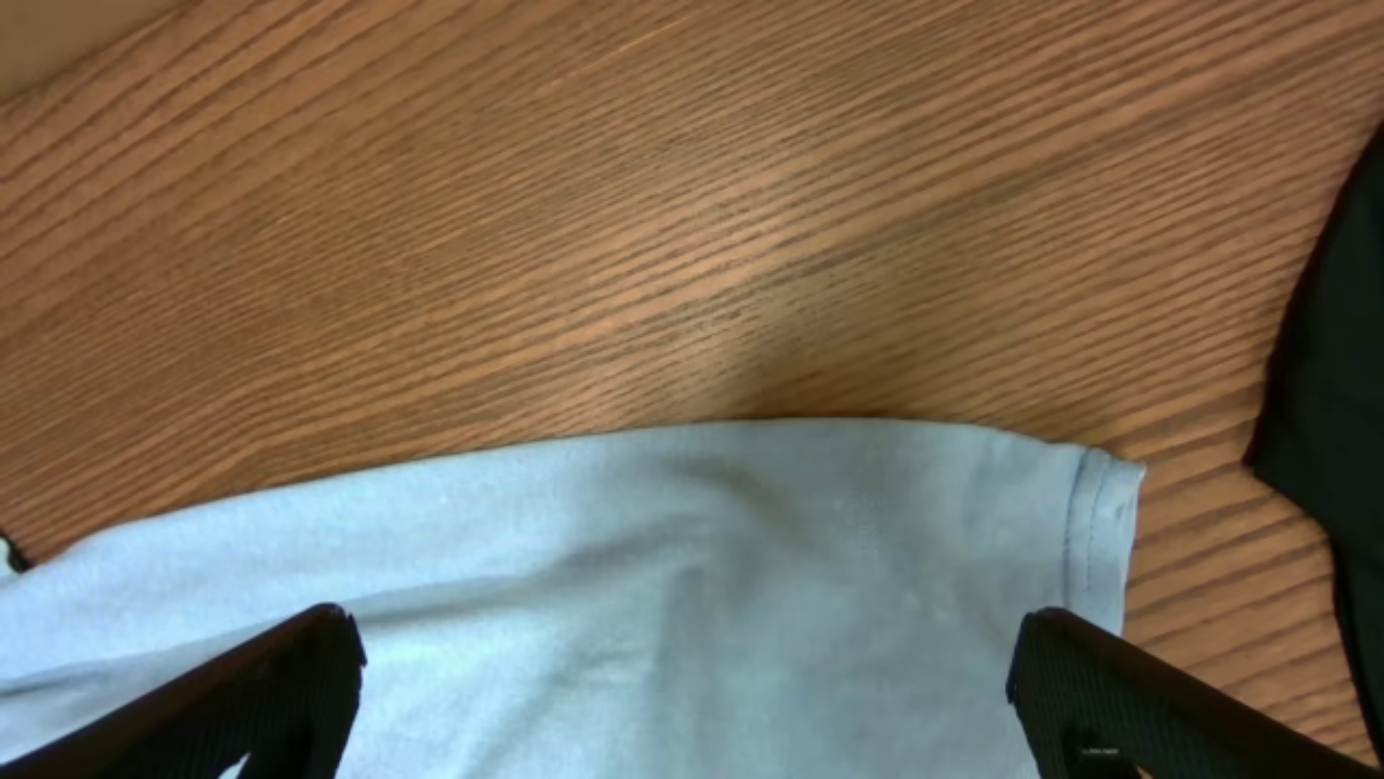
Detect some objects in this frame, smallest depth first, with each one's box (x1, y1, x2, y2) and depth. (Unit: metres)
1. black cloth: [1248, 128, 1384, 757]; 0.193 m
2. light blue cloth: [0, 420, 1142, 779]; 0.221 m

